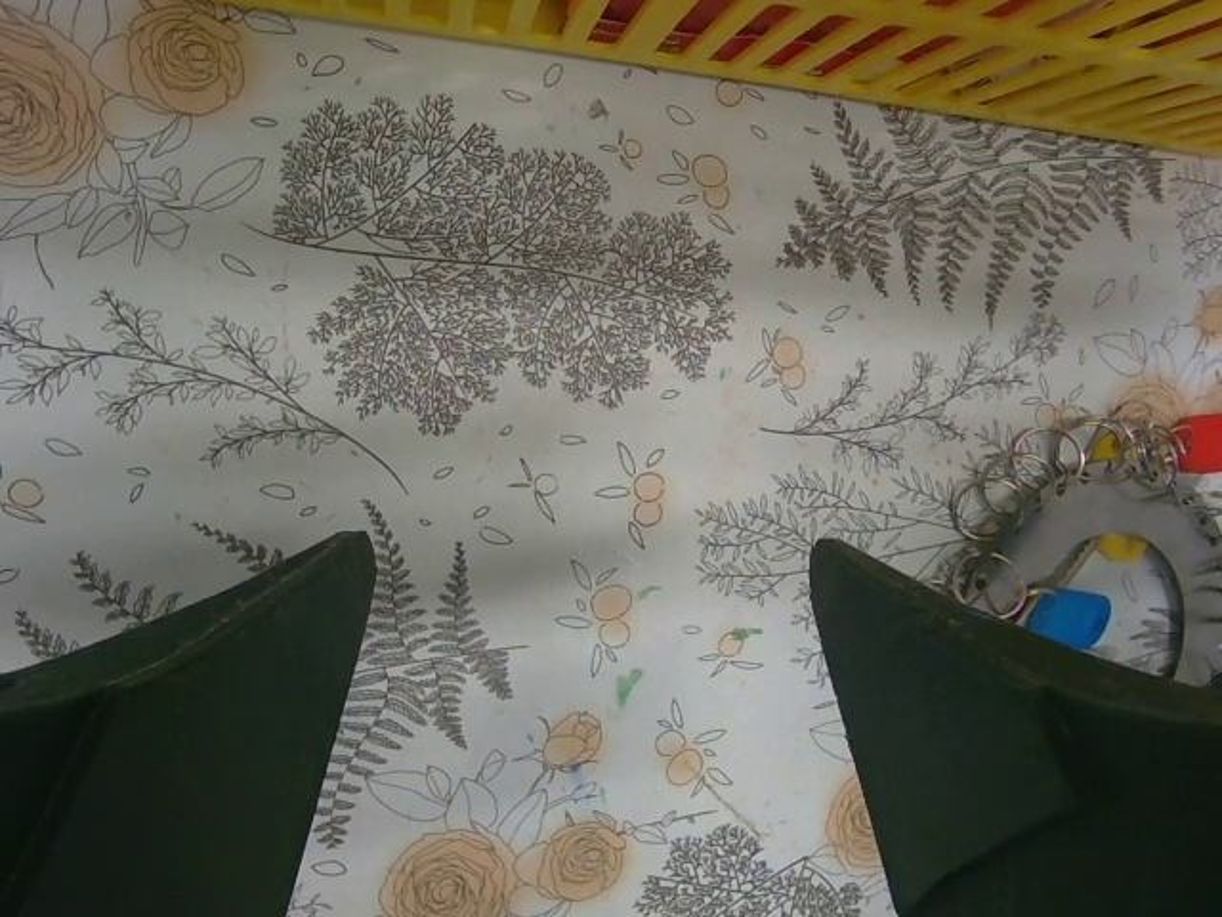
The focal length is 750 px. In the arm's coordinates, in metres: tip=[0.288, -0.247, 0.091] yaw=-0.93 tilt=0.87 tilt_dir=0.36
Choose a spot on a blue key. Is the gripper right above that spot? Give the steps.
Blue key: pixel (1072, 616)
Going straight down, the gripper lands at: (517, 516)
Offset right in the image ≈ 0.193 m
Offset up in the image ≈ -0.039 m
Image right, in the arm's axes = (cos(yaw), sin(yaw)) = (cos(-0.93), sin(-0.93)) = (0.598, -0.802)
Image up, in the arm's axes = (-sin(yaw), cos(yaw)) = (0.802, 0.598)
Move = offset right × image right + offset up × image up = 0.193 × (0.598, -0.802) + (-0.039) × (0.802, 0.598) = (0.084, -0.178) m
Goal = tip + move = (0.288, -0.247) + (0.084, -0.178) = (0.372, -0.425) m
Length of the move = √(0.084² + (-0.178)²) = 0.197 m
Lined up (within 0.02 m)? 0.197 ≥ 0.02, so no
